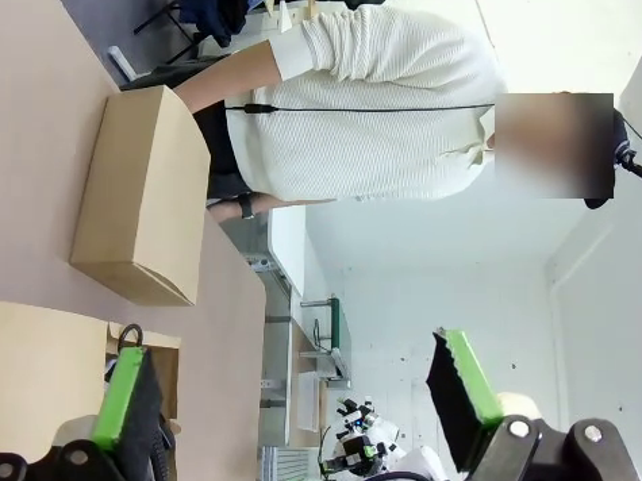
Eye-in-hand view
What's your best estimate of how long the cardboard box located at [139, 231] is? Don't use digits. Two hundred eighty-one millimetres
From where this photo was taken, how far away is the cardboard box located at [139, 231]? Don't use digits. Five hundred twenty-five millimetres
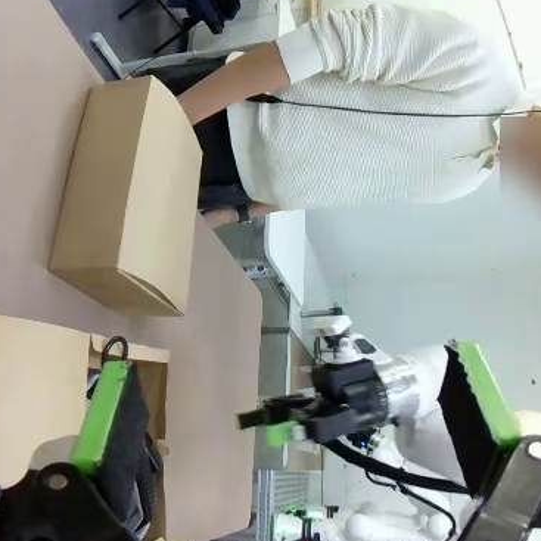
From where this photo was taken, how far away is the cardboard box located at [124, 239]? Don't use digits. Five hundred twenty-three millimetres
